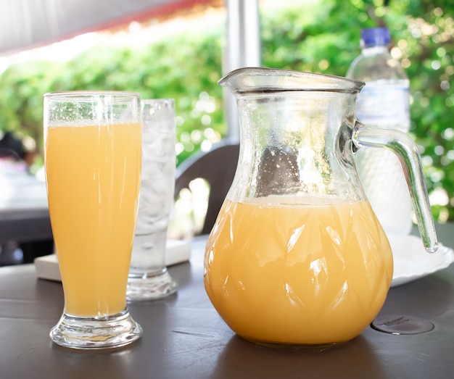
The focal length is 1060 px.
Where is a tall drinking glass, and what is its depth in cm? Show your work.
Location: (92, 211)
Endpoints: (92, 91), (96, 348)
Size in the image = √((96 - 92)² + (348 - 91)²) = 257 px
Real size ≈ 18.9 cm
Depth = focal length · real size / size in the image = 1060 · 18.9 / 257 = 78.0 cm
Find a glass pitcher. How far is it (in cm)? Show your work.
Location: (304, 214)
Endpoints: (299, 344), (308, 75)
Size in the image = √((308 - 299)² + (344 - 75)²) = 269 px
Real size ≈ 19.5 cm
Depth = focal length · real size / size in the image = 1060 · 19.5 / 269 = 76.8 cm
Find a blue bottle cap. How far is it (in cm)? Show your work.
Location: (375, 37)
Endpoints: (361, 38), (390, 35)
Size in the image = √((390 - 361)² + (38 - 35)²) = 29 px
Real size ≈ 3.2 cm
Depth = focal length · real size / size in the image = 1060 · 3.2 / 29 = 117.0 cm
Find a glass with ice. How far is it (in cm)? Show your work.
Location: (154, 203)
Endpoints: (147, 298), (162, 98)
Size in the image = √((162 - 147)² + (298 - 98)²) = 201 px
Real size ≈ 17.8 cm
Depth = focal length · real size / size in the image = 1060 · 17.8 / 201 = 93.9 cm
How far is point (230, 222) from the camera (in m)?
0.780
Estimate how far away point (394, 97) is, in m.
1.151
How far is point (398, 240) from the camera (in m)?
1.053
